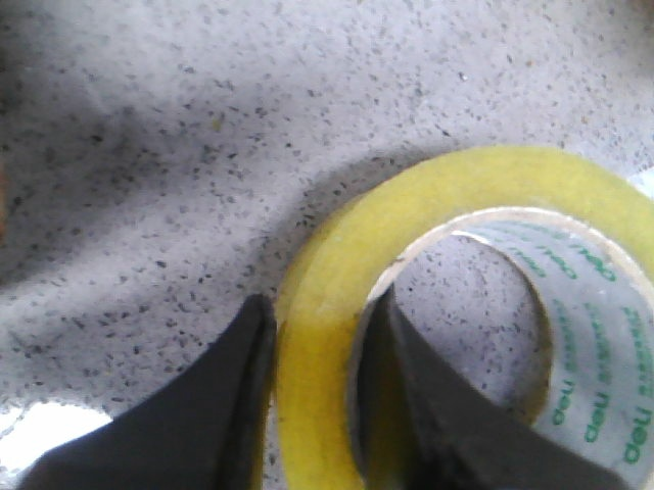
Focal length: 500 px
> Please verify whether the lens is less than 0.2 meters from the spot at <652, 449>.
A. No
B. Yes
B.
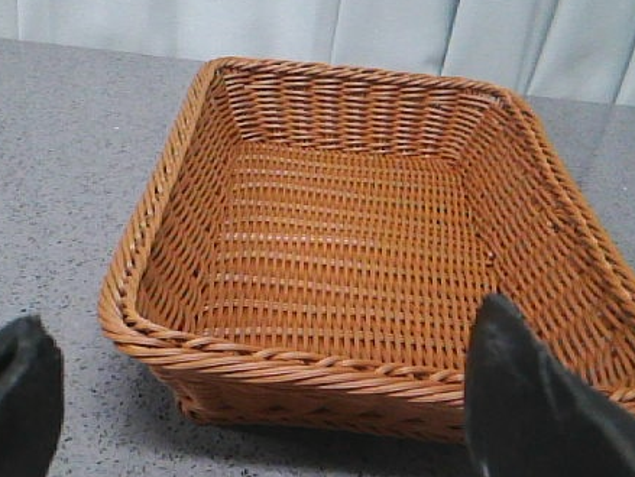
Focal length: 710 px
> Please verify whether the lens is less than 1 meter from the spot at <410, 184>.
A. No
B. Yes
B.
